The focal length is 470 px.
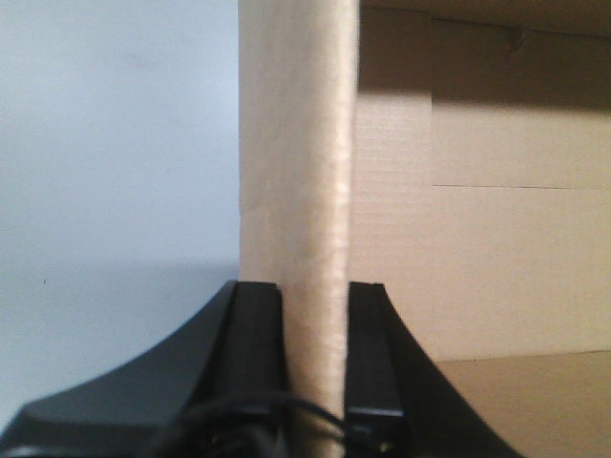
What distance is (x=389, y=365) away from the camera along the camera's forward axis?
0.270 feet

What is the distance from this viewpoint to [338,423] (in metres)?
0.076

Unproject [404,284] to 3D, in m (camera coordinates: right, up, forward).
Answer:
(0.076, -0.054, 0.328)

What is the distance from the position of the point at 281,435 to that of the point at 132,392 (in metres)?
0.029

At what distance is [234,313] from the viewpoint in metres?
0.100

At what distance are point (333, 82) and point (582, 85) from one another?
38.2 cm

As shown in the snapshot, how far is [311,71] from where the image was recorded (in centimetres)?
9.6

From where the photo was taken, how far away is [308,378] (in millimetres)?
86

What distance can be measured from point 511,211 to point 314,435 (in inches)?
12.72

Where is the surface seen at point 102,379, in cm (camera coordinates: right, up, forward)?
(-2.8, -2.6, 7.1)

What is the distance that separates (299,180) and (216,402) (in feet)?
0.157

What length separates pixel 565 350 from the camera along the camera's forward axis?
37.2cm

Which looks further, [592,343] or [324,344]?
[592,343]

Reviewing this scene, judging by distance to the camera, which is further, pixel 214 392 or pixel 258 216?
pixel 258 216

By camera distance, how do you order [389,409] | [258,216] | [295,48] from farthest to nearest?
[258,216], [295,48], [389,409]

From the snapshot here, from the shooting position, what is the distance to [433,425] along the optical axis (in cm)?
6.8

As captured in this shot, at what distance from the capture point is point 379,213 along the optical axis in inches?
12.87

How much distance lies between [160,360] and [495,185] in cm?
33.5

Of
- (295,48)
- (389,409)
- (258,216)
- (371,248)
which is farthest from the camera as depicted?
(371,248)

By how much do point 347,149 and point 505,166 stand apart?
31.2 centimetres

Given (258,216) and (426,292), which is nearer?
(258,216)

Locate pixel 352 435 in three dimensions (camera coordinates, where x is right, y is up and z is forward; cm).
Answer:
(0.9, -3.5, 7.3)

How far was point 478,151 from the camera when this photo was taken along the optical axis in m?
0.350
